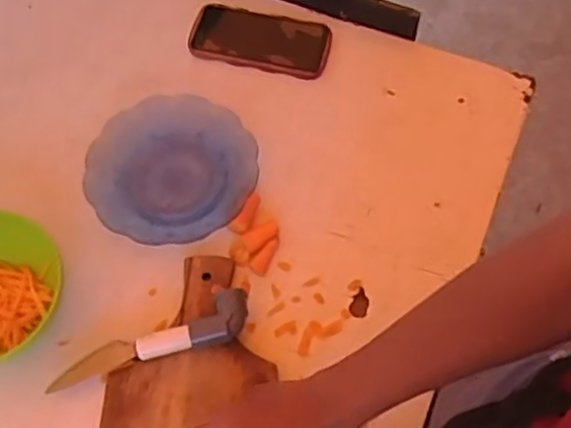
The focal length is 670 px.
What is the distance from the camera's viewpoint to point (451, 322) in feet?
1.501

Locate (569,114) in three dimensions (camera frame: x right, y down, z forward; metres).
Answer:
(0.693, -0.242, 1.636)

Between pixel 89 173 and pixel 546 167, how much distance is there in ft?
3.876

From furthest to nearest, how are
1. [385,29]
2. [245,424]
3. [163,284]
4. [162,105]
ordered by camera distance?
[385,29] > [162,105] > [163,284] > [245,424]

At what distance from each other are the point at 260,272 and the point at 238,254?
3.0 cm

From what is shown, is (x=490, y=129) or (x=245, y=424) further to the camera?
(x=490, y=129)

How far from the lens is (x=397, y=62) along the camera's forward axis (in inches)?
31.82

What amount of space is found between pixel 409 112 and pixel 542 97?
0.974 metres

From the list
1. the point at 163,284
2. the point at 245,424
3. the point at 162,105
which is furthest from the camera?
the point at 162,105

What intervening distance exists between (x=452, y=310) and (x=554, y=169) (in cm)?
124.3

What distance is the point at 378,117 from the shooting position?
0.789 metres

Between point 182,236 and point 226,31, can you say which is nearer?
point 182,236

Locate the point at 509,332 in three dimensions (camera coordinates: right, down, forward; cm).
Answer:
(14.3, 7.5, 42.7)

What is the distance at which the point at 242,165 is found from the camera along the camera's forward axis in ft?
2.448

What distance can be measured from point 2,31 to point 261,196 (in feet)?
1.391

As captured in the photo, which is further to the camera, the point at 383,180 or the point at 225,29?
the point at 225,29

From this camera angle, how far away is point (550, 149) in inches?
62.46

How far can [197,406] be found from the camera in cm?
63.3

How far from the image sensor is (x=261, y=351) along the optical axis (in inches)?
26.50

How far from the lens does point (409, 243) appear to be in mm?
714

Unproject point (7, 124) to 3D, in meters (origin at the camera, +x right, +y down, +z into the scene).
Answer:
(-0.329, -0.105, 0.795)

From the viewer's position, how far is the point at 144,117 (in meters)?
0.759

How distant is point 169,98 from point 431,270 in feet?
1.153
